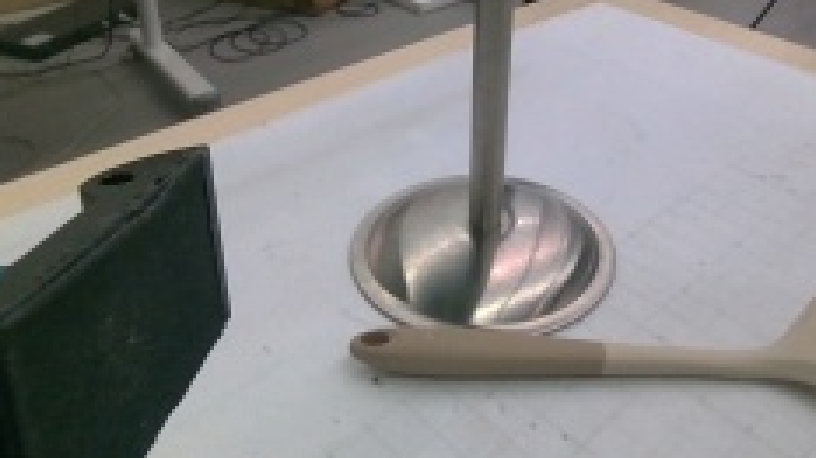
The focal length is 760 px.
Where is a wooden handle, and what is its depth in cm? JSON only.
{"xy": [415, 351], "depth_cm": 34.6}
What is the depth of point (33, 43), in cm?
206.3
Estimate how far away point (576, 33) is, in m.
0.73
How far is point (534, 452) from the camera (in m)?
0.32
